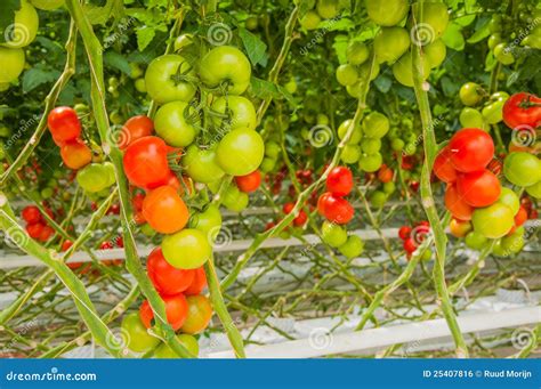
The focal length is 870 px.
How far back from the lens is the hanging tomato cluster at (339,213)?
A. 173.4 inches
B. 51.4 inches
C. 77.1 inches
D. 115.6 inches
C. 77.1 inches

Compute the depth of the red tomato at (146,162) in camera coordinates.
A. 44.2 inches
B. 30.3 inches
A. 44.2 inches

From the camera, how far is the cluster of tomatoes at (478,192)?
A. 11.1 inches
B. 5.1 inches
C. 52.5 inches
D. 24.1 inches
C. 52.5 inches

Compare the depth of the point at (6,39) and the point at (526,314). Which is farther?
A. the point at (526,314)
B. the point at (6,39)
A. the point at (526,314)

Does the gap between the lens and the green tomato at (226,69) exceed 100 inches?
A. Yes
B. No
B. No

What depth would a depth sensor at the camera report for the point at (221,104)?
A. 45.8 inches
B. 80.9 inches
C. 143.2 inches
A. 45.8 inches

